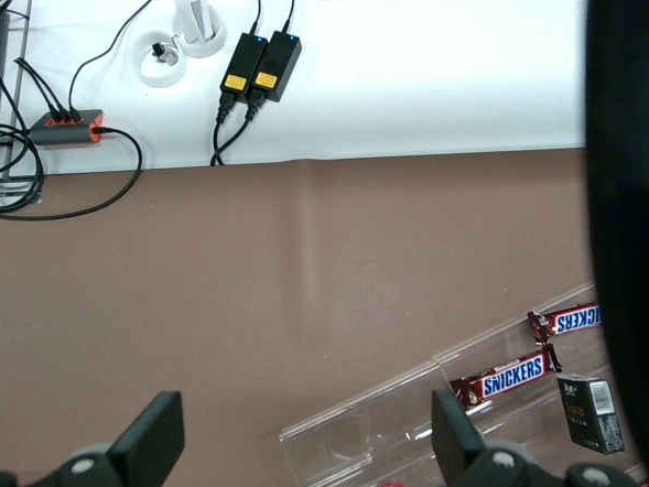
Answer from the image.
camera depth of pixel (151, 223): 639 mm
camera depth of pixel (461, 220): 627 mm
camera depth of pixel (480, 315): 582 mm
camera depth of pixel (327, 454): 546 mm
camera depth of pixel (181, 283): 607 mm
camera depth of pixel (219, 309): 595 mm
